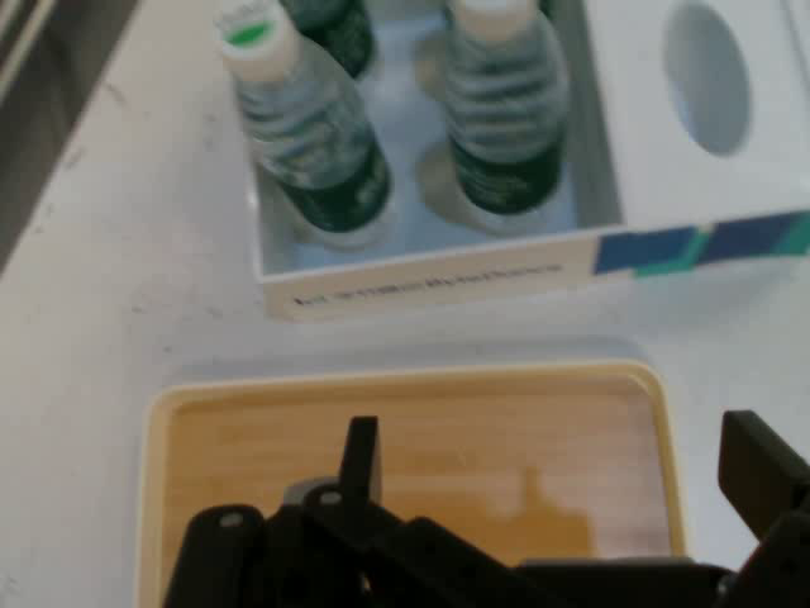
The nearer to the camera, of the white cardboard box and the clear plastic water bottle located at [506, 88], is the clear plastic water bottle.
